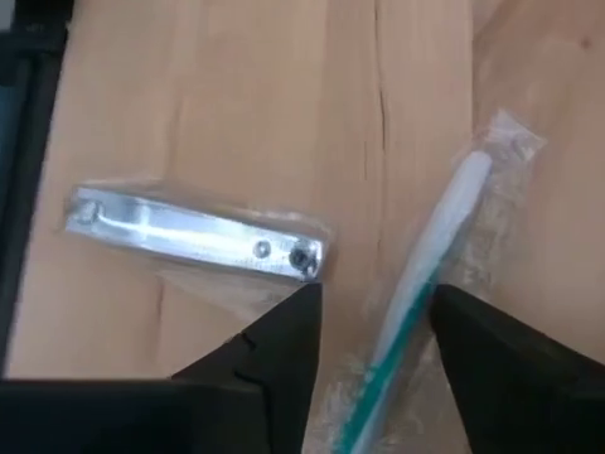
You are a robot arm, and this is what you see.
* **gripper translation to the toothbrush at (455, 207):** right 1cm, up 3cm and back 0cm
